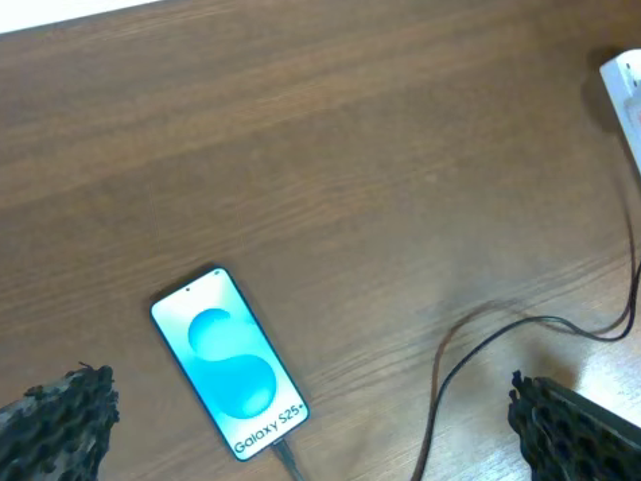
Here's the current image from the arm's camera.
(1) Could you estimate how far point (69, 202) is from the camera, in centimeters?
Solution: Maybe 37.9cm.
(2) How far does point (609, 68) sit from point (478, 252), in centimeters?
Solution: Looks like 28.7cm.
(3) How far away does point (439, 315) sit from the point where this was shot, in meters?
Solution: About 0.439m.
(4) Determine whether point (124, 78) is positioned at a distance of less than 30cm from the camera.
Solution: nope
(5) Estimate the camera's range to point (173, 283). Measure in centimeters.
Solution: Its depth is about 38.9cm.
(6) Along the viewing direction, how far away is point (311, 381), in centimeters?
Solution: 40.4cm from the camera.
